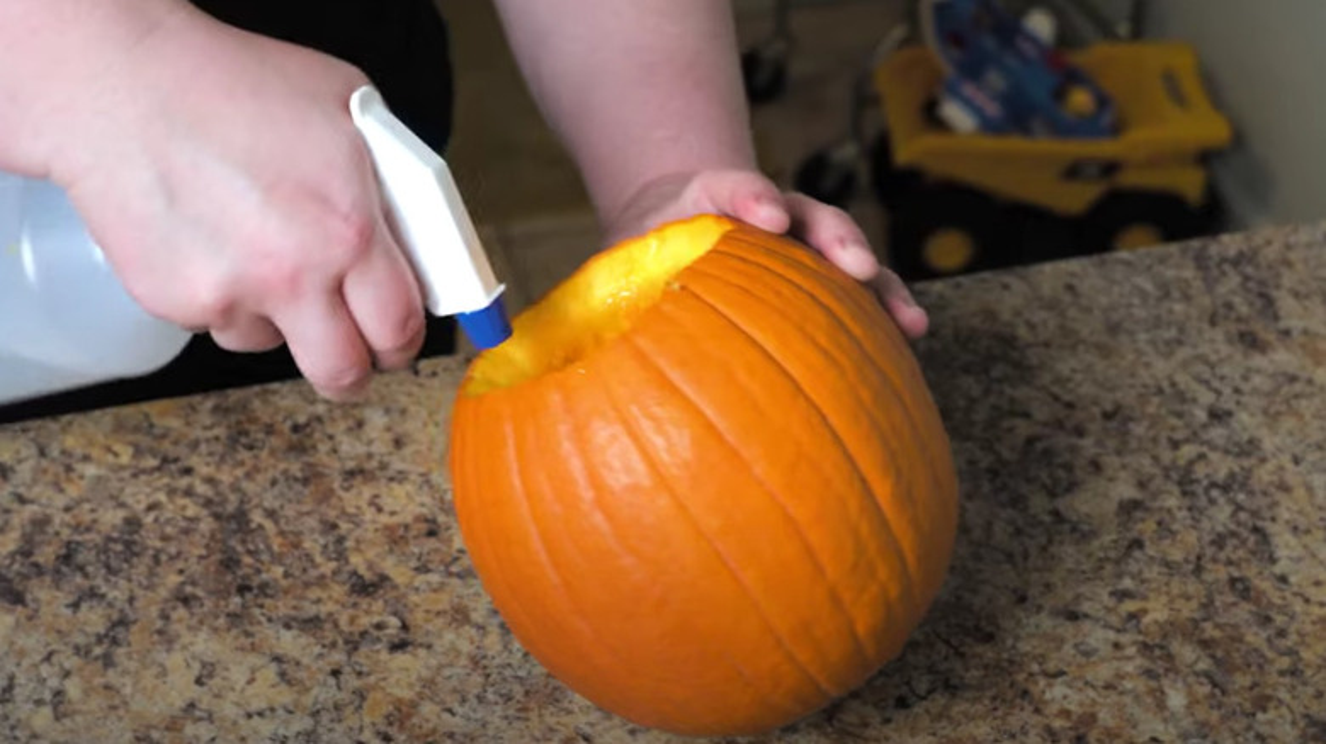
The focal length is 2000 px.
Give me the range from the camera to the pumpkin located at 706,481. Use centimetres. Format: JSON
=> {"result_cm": 72}
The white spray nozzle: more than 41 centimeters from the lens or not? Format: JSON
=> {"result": true}
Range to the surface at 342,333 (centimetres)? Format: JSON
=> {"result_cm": 73}
